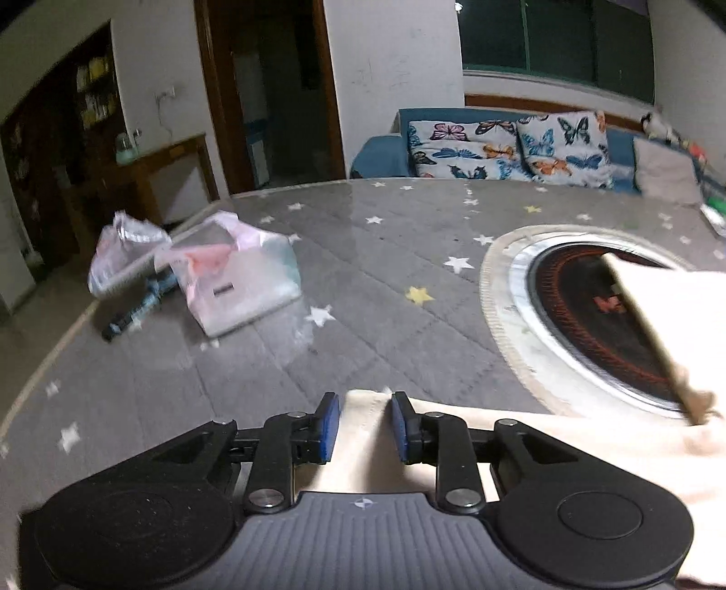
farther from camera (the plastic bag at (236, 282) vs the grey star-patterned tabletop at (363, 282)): The grey star-patterned tabletop
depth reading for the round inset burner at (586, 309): 22.8 centimetres
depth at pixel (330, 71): 160.5 centimetres
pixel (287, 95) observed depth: 288.5 centimetres
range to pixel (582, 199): 41.5 centimetres
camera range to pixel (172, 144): 160.0 centimetres
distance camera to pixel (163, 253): 26.0 centimetres
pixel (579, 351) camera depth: 19.5 centimetres
